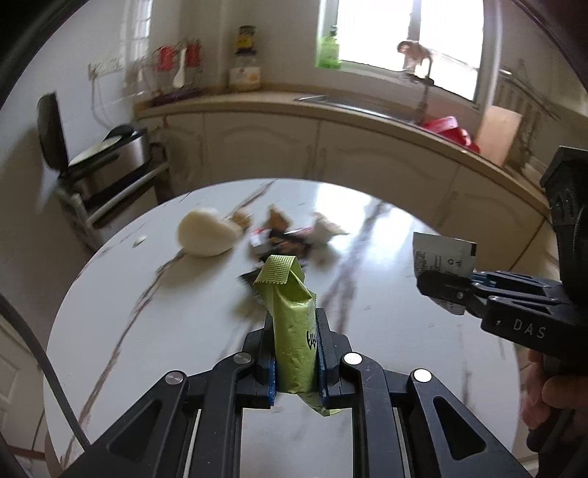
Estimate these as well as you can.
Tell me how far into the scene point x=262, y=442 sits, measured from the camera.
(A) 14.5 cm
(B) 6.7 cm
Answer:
A
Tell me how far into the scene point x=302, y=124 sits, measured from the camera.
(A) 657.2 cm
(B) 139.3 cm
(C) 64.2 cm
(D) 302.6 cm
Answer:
C
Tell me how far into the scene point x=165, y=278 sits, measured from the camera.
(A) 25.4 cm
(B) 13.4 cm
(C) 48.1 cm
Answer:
A
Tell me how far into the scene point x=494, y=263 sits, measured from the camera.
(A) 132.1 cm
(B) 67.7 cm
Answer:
B
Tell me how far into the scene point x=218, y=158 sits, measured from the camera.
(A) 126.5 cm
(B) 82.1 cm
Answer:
B
